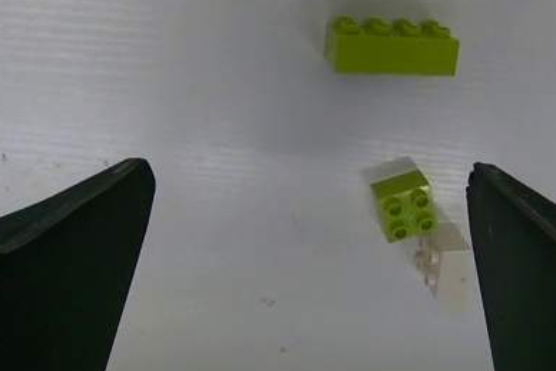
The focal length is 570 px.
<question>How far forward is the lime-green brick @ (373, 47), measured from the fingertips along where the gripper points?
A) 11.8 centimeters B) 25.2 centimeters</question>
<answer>A</answer>
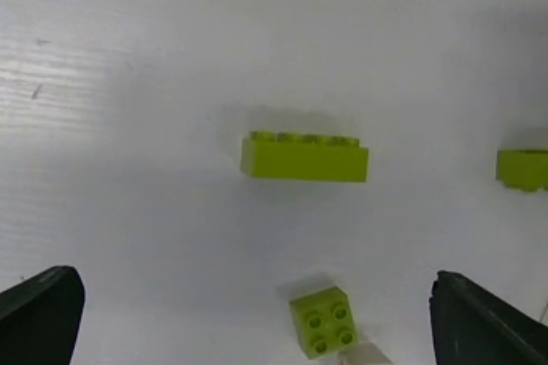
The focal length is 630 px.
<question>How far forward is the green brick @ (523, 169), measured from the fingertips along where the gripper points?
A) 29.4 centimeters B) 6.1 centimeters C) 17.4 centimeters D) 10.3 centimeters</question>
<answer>C</answer>
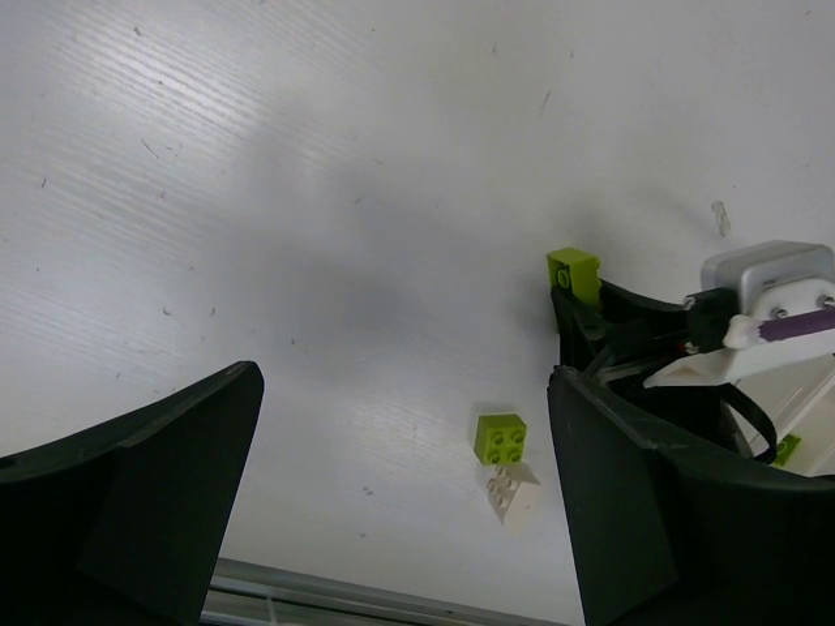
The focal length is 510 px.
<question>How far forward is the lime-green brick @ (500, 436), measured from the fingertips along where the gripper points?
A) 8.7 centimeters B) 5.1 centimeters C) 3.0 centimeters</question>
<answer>A</answer>
